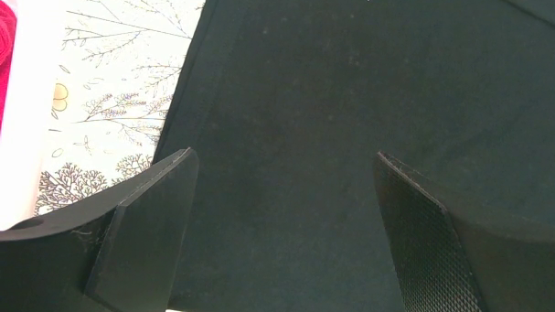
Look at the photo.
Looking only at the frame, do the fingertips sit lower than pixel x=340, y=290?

No.

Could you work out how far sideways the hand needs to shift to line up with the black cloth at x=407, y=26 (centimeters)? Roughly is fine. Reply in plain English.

The side offset from the fingertips to the black cloth at x=407, y=26 works out to 9 cm right.

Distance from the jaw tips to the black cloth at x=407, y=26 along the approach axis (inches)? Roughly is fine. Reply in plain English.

To be level with the black cloth at x=407, y=26, the gripper must still advance 5 in.

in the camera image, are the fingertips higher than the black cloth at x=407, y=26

No.

